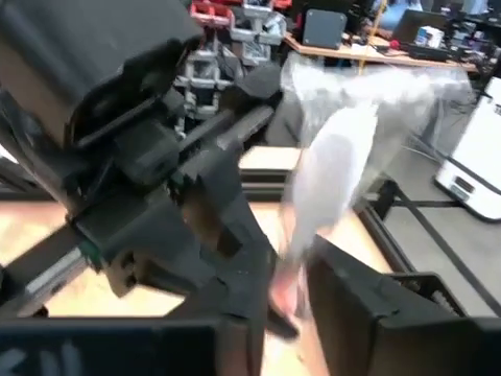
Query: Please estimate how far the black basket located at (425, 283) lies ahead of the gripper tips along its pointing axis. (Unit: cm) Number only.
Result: 23.5
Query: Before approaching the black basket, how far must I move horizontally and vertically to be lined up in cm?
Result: 19.3 to the right / 18.7 down
